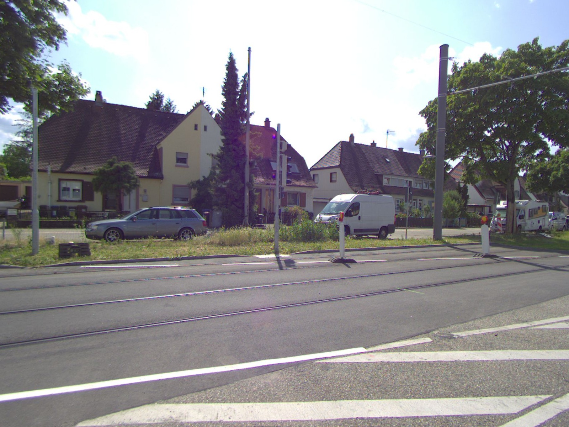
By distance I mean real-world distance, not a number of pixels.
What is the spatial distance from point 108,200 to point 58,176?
11.5 ft

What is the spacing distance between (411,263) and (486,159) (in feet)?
64.4

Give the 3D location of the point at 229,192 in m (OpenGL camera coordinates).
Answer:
(-3.81, 1.38, -24.20)

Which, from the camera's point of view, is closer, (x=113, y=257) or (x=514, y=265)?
(x=113, y=257)

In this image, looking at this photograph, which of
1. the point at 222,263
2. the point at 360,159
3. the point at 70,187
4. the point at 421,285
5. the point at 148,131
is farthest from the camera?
the point at 360,159

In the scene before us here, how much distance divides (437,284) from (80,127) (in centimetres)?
2775

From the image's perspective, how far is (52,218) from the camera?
18680 millimetres

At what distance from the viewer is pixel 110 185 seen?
22.2 meters

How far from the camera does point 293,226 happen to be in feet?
50.2

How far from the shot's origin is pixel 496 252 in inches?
553

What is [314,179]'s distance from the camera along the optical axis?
42.4 m

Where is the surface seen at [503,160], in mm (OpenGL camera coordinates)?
(15375, 3578, -25140)

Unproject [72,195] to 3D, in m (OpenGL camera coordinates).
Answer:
(-15.03, 1.22, -24.32)

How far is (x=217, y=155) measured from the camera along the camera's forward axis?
2470cm

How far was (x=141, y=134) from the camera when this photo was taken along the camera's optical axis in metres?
28.6

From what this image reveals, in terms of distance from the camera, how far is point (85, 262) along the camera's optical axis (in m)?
8.58

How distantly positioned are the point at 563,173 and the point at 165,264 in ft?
150

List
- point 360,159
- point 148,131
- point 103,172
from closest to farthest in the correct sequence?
point 103,172 → point 148,131 → point 360,159

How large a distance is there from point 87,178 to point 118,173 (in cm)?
379

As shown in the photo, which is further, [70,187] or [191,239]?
[70,187]

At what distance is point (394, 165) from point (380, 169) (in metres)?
5.31

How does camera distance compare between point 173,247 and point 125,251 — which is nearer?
point 125,251

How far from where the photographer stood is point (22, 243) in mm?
10156
